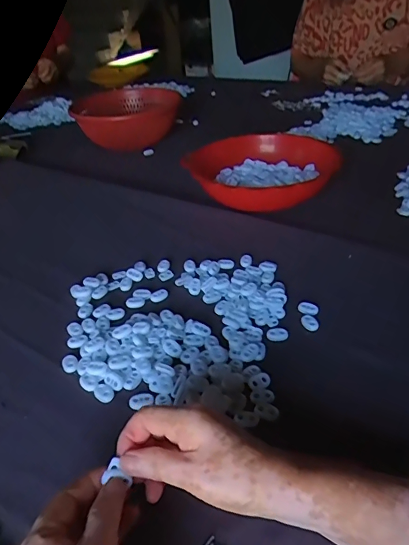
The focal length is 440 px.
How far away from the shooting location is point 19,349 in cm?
48.4

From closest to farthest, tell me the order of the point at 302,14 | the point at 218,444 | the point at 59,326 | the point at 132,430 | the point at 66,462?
the point at 218,444 < the point at 132,430 < the point at 66,462 < the point at 59,326 < the point at 302,14

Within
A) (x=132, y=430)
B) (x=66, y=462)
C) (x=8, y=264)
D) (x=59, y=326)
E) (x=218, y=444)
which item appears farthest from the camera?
(x=8, y=264)

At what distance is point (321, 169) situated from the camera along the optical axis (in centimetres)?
77.8

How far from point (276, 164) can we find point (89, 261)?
0.409 m

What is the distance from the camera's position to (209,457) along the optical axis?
0.943 feet

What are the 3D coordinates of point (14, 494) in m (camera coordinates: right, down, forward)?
(-0.151, 0.176, 0.348)

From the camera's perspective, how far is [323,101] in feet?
4.102

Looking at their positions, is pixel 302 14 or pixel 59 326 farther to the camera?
pixel 302 14

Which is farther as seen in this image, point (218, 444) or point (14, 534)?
point (14, 534)

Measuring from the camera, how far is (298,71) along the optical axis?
61.99 inches

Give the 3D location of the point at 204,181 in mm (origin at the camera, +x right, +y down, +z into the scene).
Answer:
(0, -141, 690)

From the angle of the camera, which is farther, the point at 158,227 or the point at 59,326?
the point at 158,227

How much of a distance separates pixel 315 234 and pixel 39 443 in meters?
0.435

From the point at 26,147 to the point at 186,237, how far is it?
0.611 m

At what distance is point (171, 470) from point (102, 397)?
5.76 inches

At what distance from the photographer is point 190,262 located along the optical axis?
588mm

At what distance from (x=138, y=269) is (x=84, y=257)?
8.9 cm

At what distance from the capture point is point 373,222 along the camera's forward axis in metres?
0.654

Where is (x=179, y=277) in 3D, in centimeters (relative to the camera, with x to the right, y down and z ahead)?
(-3.3, 0.7, 56.7)

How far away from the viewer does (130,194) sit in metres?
0.749

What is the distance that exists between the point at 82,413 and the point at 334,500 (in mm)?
235

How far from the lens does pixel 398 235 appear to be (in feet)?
2.084
